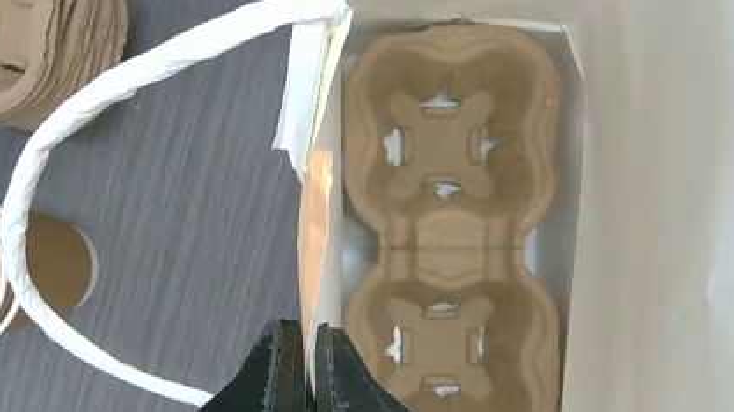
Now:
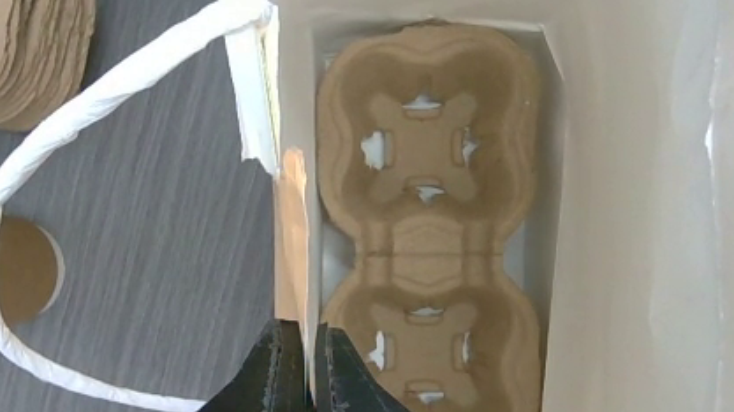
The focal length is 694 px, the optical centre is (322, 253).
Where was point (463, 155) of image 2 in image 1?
[480, 153]
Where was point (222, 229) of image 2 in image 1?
[247, 228]
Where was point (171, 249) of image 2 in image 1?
[198, 247]
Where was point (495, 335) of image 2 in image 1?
[506, 326]
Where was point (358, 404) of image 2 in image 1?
on the gripper
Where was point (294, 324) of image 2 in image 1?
on the gripper
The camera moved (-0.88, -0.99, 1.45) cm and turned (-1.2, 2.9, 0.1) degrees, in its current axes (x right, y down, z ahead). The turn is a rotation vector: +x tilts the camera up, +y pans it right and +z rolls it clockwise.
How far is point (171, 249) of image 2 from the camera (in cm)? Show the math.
Same point in image 1: (198, 247)
Lens distortion: small
Corrected for the turn = (198, 247) rotated by (1.2, -2.9, -0.1) degrees = (161, 233)
Parallax in y = 233 - 249 = -16 px
Pixels from centre = 233 - 253 = -20 px
Depth = (focal length * move down - pixels from centre * move ahead) / parallax = (694 * (-0.99) - (-20) * 1.45) / (-16) = (-687.06 - (-29)) / (-16) = -658.06 / (-16) = 41.1 cm
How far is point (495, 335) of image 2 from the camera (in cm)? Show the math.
Same point in image 1: (506, 326)
Lens distortion: small
Corrected for the turn = (506, 326) rotated by (1.2, -2.9, -0.1) degrees = (469, 310)
Parallax in x = 469 - 495 = -26 px
Pixels from centre = 469 - 322 = 147 px
Depth = (focal length * move right - pixels from centre * move ahead) / parallax = (694 * (-0.88) - 147 * 1.45) / (-26) = (-610.72 - 213.15) / (-26) = -823.87 / (-26) = 31.7 cm
